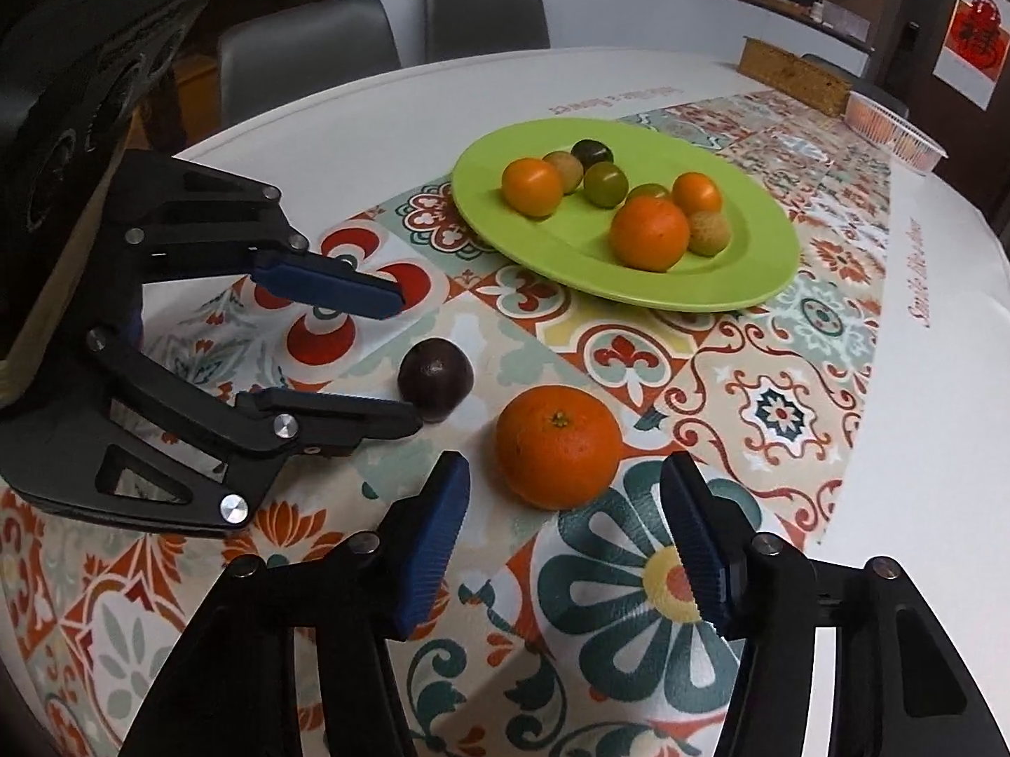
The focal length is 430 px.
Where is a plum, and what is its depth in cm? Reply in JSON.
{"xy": [437, 380], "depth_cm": 14.2}
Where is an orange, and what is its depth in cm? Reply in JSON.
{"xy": [559, 446], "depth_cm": 11.9}
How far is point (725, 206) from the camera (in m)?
0.272
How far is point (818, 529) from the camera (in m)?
0.140
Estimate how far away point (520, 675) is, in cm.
9.9
